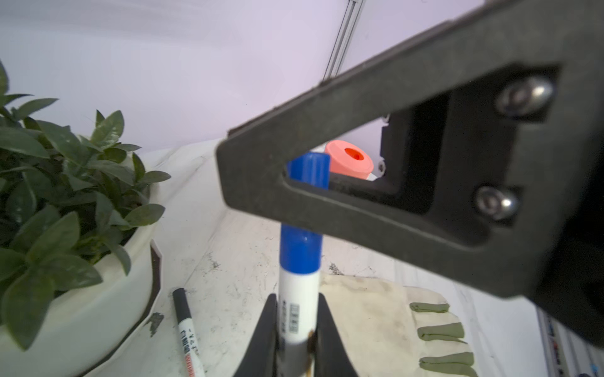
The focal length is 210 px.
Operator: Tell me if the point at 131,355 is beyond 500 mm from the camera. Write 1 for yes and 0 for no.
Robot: 0
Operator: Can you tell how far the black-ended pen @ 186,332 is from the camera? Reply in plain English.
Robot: Looking through the camera, the black-ended pen @ 186,332 is about 221 mm away.
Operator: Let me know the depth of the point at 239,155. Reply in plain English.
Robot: In camera coordinates, the point at 239,155 has a depth of 49 mm.
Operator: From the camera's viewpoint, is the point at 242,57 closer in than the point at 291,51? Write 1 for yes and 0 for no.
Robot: 1
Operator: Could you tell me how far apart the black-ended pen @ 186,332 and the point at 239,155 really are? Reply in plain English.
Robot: The real-world distance between the black-ended pen @ 186,332 and the point at 239,155 is approximately 250 mm.
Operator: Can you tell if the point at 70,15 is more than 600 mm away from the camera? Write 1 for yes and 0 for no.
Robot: 0
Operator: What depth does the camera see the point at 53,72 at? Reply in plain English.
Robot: As far as I can tell, the point at 53,72 is 268 mm from the camera.
